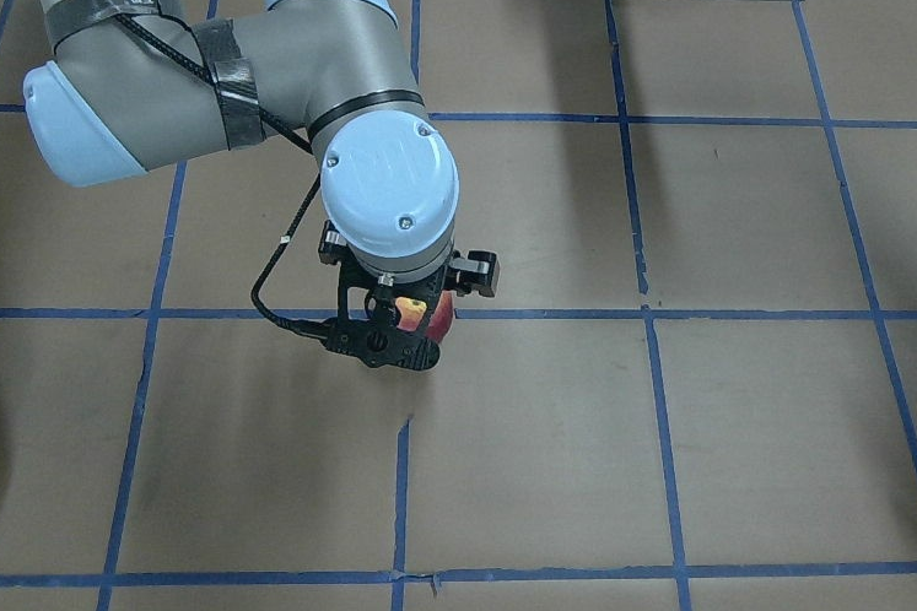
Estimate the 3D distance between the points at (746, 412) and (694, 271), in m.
0.151
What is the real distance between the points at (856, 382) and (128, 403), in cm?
69.8
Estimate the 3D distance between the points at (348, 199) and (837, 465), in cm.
58.0
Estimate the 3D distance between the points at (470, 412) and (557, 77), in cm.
40.6
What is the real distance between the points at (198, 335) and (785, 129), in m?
0.679
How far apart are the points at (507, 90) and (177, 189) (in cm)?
38.2
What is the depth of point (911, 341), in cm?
86.4
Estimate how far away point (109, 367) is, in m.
0.809
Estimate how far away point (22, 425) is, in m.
0.781
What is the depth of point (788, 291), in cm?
88.3
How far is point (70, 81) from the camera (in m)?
0.485
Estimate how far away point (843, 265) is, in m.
0.903
